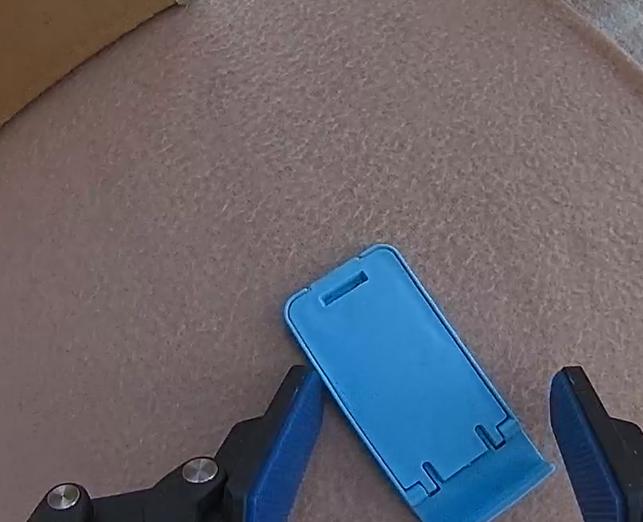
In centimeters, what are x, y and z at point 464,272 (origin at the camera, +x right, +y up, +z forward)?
(4.0, -0.3, 13.4)

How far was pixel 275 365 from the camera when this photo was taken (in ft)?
0.433

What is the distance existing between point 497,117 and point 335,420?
4.18 inches

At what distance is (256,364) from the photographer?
0.435 feet

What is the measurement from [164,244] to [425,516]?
106 millimetres

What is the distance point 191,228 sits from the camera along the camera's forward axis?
14.7cm

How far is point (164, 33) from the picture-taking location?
17.4cm

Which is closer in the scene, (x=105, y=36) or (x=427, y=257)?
(x=427, y=257)

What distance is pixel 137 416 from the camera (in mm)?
131

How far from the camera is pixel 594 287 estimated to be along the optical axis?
5.03 inches

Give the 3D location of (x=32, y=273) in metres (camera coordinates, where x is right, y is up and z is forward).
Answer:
(-0.101, -0.005, 0.149)

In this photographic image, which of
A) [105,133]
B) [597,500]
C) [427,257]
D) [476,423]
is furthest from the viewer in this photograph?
[105,133]

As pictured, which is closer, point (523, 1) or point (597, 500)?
point (597, 500)

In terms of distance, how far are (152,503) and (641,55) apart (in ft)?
0.710

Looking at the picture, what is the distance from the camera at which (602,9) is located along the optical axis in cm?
16.3

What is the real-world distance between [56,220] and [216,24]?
9.3cm

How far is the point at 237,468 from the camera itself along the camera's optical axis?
8.4 centimetres

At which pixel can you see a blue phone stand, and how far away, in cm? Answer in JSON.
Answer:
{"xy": [409, 389], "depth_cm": 12.0}
